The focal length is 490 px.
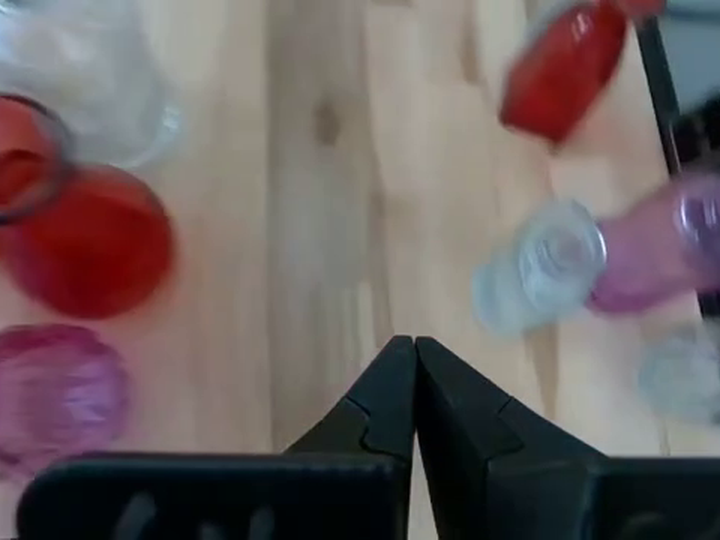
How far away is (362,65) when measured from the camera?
343 millimetres

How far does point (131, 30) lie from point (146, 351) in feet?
0.596

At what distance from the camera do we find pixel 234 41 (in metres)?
0.284

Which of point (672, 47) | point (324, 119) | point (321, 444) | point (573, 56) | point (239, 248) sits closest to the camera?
point (321, 444)

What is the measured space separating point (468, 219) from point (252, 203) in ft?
0.472

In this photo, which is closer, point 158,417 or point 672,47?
point 158,417

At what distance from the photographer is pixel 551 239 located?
24.4 centimetres

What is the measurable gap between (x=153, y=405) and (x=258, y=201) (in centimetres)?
11.3

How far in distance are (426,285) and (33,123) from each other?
0.218 m

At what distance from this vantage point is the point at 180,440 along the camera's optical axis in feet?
0.736

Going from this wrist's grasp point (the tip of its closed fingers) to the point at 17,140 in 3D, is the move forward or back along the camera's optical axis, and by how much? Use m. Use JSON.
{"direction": "forward", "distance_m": 0.041}

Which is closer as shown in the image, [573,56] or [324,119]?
[573,56]

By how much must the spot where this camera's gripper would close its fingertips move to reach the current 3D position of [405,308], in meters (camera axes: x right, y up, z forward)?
(0.015, -0.004, 0.192)

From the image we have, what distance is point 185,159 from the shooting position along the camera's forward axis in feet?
0.856

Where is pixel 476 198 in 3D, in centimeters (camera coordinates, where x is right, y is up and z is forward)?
(7.9, 4.8, 32.7)

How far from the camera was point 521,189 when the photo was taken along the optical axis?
334mm

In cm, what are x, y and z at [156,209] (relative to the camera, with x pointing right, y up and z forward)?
(-8.6, 2.6, 20.7)

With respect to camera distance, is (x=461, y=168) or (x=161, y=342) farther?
(x=461, y=168)

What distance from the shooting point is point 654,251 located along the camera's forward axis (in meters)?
0.247

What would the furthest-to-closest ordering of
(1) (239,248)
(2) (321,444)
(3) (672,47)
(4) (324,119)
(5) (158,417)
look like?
(3) (672,47), (4) (324,119), (1) (239,248), (5) (158,417), (2) (321,444)

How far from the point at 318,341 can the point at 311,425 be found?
0.157ft

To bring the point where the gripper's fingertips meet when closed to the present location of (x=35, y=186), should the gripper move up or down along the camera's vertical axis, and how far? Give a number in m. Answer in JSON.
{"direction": "up", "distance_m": 0.046}

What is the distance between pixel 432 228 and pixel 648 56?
0.791ft

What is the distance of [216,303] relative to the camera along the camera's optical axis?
243 millimetres

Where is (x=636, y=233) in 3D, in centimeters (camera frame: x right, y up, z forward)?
(15.1, 2.0, 26.0)

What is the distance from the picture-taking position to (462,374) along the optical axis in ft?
0.272

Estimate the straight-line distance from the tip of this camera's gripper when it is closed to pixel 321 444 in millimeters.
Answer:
52
